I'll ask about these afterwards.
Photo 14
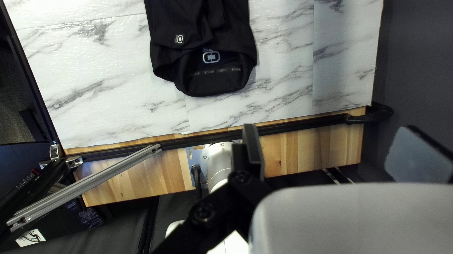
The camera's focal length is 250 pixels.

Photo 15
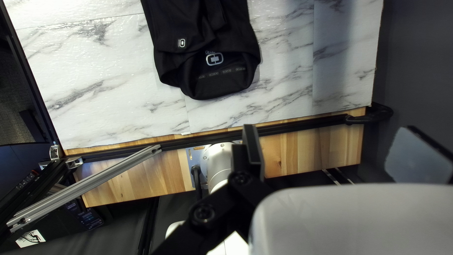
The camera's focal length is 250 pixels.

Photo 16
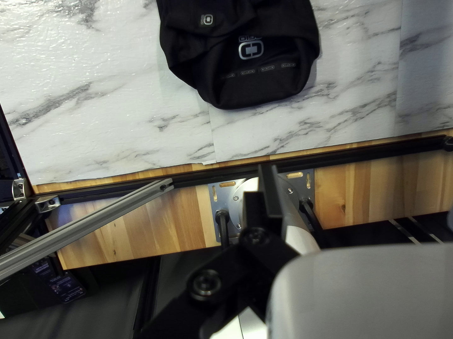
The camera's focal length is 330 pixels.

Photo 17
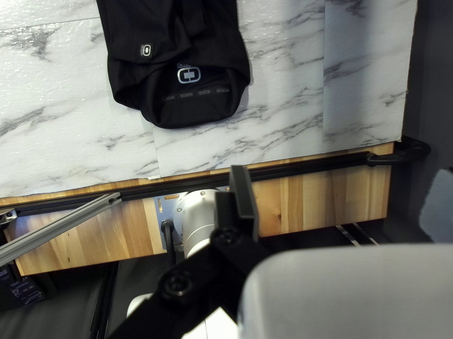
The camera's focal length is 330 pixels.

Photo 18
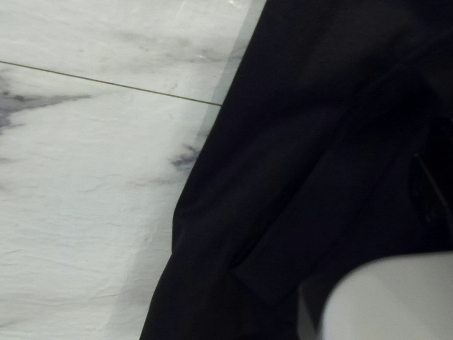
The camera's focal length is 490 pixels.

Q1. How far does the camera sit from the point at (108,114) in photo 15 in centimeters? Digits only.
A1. 57.4

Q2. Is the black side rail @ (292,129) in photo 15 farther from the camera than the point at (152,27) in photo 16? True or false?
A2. True.

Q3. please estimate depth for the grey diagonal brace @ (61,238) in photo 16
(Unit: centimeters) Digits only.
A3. 42.4

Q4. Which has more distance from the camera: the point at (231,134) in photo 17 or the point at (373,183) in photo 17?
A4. point at (373,183) in photo 17

